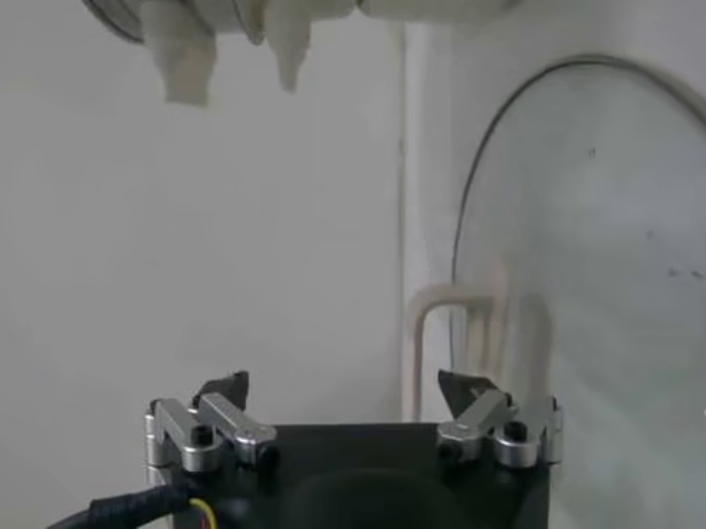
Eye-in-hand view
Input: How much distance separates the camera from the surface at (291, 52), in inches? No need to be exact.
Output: About 9in.
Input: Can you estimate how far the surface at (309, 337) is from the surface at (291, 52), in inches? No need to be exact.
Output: ~18in
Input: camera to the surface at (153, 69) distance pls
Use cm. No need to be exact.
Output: Roughly 56cm.
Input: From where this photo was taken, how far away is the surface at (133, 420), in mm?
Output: Close to 639mm.
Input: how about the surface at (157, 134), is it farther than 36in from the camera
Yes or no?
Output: No.
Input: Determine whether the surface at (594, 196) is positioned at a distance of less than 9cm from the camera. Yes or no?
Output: No.
